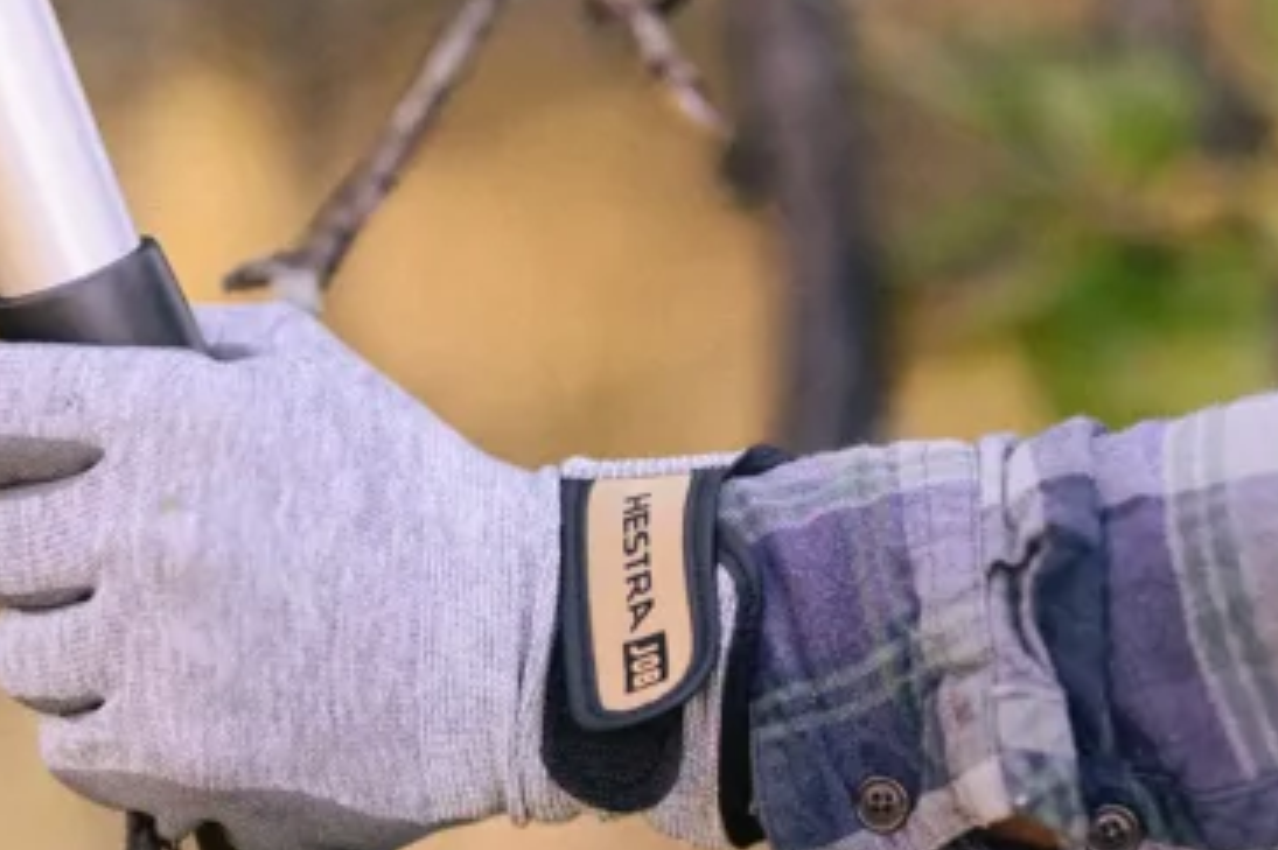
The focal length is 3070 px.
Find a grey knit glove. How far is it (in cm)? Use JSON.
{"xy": [264, 585], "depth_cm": 59.3}
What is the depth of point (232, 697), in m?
0.595
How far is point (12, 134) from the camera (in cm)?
60.7
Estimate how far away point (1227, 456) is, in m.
0.591
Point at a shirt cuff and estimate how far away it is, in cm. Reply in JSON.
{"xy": [901, 676], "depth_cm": 61.0}
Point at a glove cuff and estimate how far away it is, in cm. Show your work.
Pixel: (649, 652)
Opposite edges: (649, 463), (649, 820)
Span in the image = 820 - 463 = 357 px
True span ≈ 7.1 cm
Depth = focal length · true span / span in the image = 3070 · 7.1 / 357 = 61.1 cm
